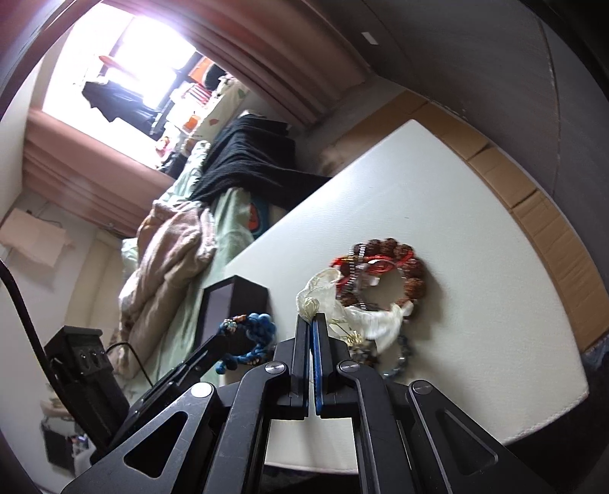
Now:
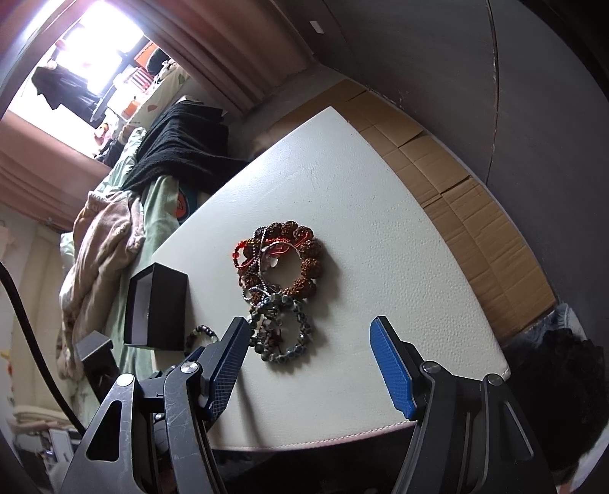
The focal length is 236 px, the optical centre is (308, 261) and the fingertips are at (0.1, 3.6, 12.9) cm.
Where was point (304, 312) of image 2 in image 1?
[405, 335]
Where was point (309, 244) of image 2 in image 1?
[413, 263]
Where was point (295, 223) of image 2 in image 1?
[395, 241]
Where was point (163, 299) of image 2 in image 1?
[242, 312]
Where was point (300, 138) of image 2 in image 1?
[387, 153]
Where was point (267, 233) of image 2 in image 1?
[366, 250]
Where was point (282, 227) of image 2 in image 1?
[382, 244]
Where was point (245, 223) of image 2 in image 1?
[335, 238]
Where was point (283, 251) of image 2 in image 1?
[385, 269]
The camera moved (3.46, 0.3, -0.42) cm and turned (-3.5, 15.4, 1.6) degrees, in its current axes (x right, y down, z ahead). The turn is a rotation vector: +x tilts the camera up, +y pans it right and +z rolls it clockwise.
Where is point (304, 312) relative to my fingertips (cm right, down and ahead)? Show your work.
Same point in image 1: (405, 335)
Lens distortion: too large to triangulate
Estimated depth ~ 20.2 cm
Right of the camera = (x - centre x) * depth / focal length = (304 - 308) * 20.2 / 236 = -0.3 cm
Down from the camera = (y - centre y) * depth / focal length = (312 - 261) * 20.2 / 236 = 4.4 cm
From the fingertips = (right, down, depth) - fingertips = (-0.3, 4.4, 20.2) - (0.1, 3.6, 12.9) = (-0.4, 0.8, 7.3) cm
Between the fingers? no
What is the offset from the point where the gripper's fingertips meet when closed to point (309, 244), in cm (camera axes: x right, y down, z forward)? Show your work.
Same point in image 1: (413, 263)
Lens distortion: too large to triangulate
Estimated depth ~ 20.1 cm
Right of the camera = (x - centre x) * depth / focal length = (309 - 308) * 20.1 / 236 = 0.1 cm
Down from the camera = (y - centre y) * depth / focal length = (244 - 261) * 20.1 / 236 = -1.4 cm
From the fingertips = (right, down, depth) - fingertips = (0.1, -1.4, 20.1) - (0.1, 3.6, 12.9) = (0.0, -5.0, 7.2) cm
Between the fingers? no
